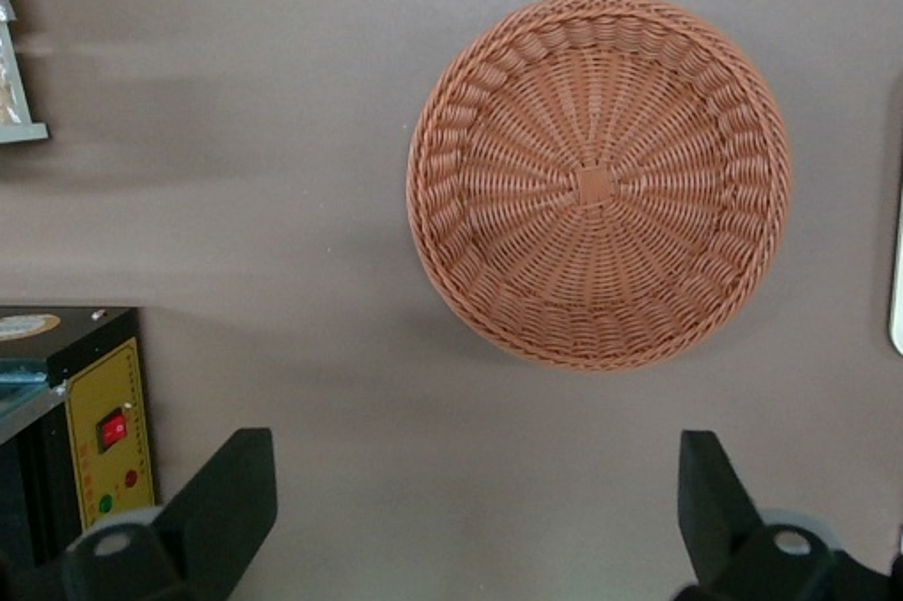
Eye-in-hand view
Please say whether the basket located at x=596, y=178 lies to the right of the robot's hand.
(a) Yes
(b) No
a

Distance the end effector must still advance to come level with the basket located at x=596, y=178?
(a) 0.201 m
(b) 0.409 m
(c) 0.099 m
b

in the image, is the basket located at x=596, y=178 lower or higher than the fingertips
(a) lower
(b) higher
b

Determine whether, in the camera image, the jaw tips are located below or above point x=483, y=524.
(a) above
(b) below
a

